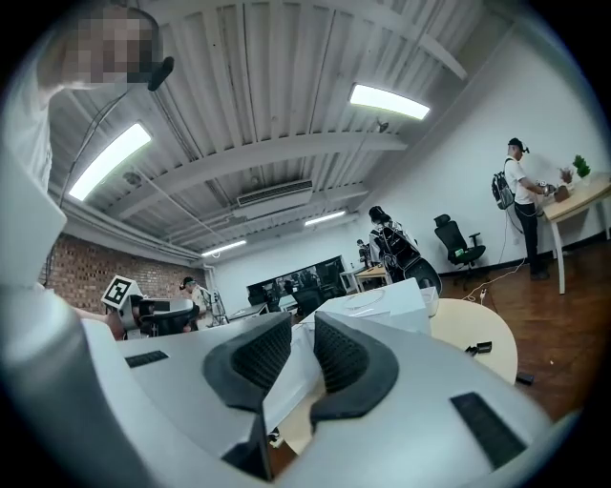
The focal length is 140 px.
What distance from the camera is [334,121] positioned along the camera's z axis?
171.6 cm

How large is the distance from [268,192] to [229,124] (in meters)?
1.30

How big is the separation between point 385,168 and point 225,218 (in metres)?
3.72

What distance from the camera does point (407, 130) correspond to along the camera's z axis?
1.96 meters

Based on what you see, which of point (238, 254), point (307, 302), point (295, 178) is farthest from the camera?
point (238, 254)

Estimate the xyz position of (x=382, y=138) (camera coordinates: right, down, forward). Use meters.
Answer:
(1.410, -1.811, 2.025)

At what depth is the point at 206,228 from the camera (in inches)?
106.19

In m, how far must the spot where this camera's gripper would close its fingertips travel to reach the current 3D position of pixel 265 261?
4.52

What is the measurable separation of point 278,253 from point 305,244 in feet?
2.95

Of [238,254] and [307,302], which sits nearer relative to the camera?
[307,302]

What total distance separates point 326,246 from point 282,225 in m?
1.62

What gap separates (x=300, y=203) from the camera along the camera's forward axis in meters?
3.16

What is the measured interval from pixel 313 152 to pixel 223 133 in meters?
1.23

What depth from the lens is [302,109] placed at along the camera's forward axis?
1.42 meters

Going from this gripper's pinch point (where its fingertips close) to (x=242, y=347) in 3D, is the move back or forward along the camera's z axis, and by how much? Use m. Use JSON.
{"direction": "back", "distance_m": 0.044}

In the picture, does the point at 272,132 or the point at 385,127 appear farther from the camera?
the point at 272,132

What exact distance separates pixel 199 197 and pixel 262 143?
60.10 inches

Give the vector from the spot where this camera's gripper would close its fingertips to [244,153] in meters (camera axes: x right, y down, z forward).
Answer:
(-0.743, -1.203, 1.543)

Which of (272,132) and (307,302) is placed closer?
(272,132)

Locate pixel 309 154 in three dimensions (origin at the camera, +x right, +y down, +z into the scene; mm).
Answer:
(110, -1245, 1886)

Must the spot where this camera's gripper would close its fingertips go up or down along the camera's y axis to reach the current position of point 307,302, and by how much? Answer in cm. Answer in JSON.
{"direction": "down", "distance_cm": 88.5}

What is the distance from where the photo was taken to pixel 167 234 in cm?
240.8

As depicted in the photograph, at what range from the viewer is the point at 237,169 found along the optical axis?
5.555 feet

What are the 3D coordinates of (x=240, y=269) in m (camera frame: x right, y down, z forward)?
(-1.966, 0.886, 4.321)

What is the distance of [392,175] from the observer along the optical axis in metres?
2.77

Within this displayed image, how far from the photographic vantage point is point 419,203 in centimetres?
239.8

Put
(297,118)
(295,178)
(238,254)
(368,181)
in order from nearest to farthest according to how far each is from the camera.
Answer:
(297,118)
(295,178)
(368,181)
(238,254)
